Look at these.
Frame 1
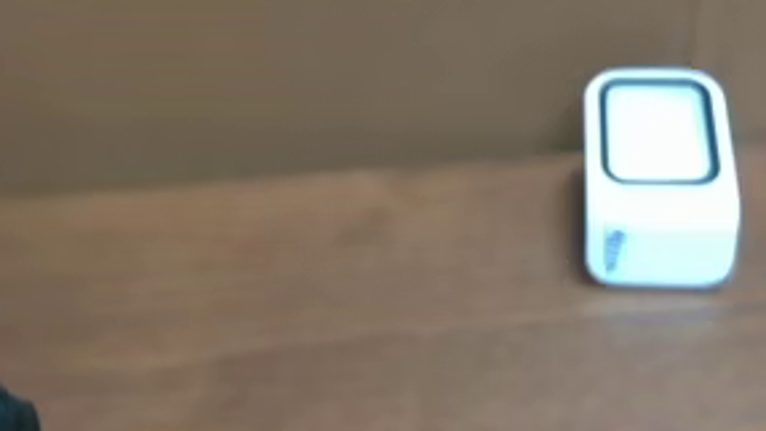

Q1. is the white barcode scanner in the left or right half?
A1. Right.

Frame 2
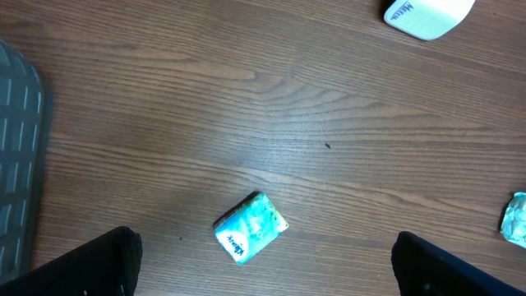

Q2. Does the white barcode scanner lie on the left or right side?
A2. Right.

